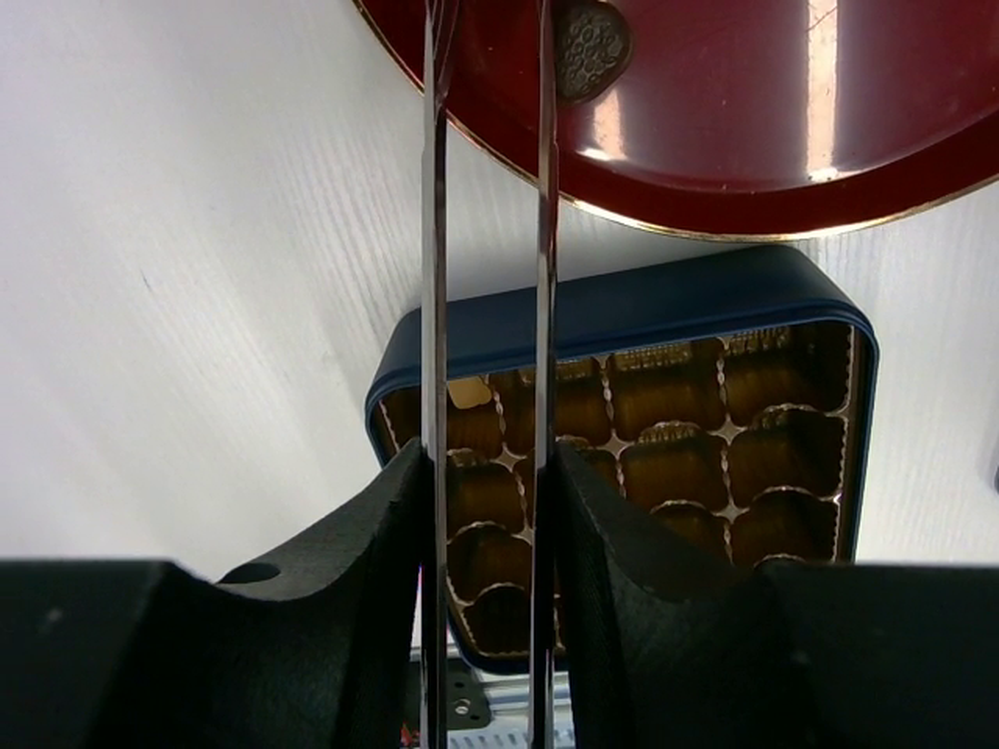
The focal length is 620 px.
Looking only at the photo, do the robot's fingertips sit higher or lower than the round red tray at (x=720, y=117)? lower
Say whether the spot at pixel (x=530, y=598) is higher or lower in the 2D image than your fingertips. lower
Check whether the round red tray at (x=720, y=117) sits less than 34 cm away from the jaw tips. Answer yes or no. yes
